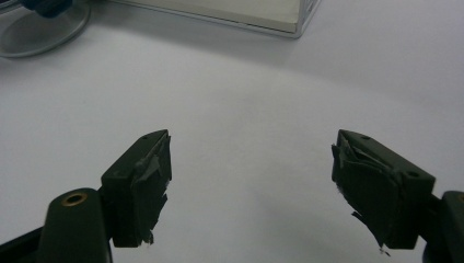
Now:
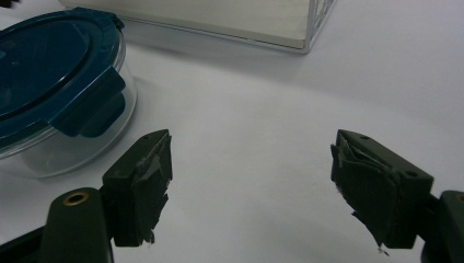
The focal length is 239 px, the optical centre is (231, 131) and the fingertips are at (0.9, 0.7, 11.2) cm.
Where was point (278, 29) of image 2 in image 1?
[269, 12]
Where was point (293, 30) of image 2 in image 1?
[285, 13]
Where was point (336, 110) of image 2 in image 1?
[330, 96]
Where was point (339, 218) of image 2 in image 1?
[338, 210]
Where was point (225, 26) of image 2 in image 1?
[216, 9]
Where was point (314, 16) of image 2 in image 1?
[306, 0]
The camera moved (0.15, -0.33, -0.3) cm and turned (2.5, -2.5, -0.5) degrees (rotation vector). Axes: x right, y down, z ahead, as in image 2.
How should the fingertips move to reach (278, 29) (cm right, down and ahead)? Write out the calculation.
Same point in image 1: (269, 12)
Lens distortion: small
Without the rotation = (269, 12) rotated by (-2.5, 2.5, 0.5) degrees = (280, 24)
Disparity in y = 24 - 29 = -5 px, too small to triangulate
Estimated depth: about 23.7 cm
Right of the camera = (x - centre x) * depth / focal length = (278 - 231) * 23.7 / 239 = 4.7 cm
Down from the camera = (y - centre y) * depth / focal length = (29 - 131) * 23.7 / 239 = -10.1 cm
From the fingertips = (right, down, depth) - fingertips = (4.7, -10.1, 23.7) - (0.9, 0.7, 11.2) = (3.8, -10.8, 12.5) cm
Would closing now pinch that exact spot? no
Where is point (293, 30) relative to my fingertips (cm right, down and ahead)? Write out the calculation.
Same point in image 1: (285, 13)
Lens distortion: small
Without the rotation = (285, 13) rotated by (-2.5, 2.5, 0.5) degrees = (296, 25)
Disparity in y = 25 - 30 = -5 px, too small to triangulate
Estimated depth: about 23.2 cm
Right of the camera = (x - centre x) * depth / focal length = (293 - 231) * 23.2 / 239 = 6.0 cm
Down from the camera = (y - centre y) * depth / focal length = (30 - 131) * 23.2 / 239 = -9.8 cm
From the fingertips = (right, down, depth) - fingertips = (6.0, -9.8, 23.2) - (0.9, 0.7, 11.2) = (5.1, -10.5, 12.0) cm
Would closing now pinch that exact spot? no
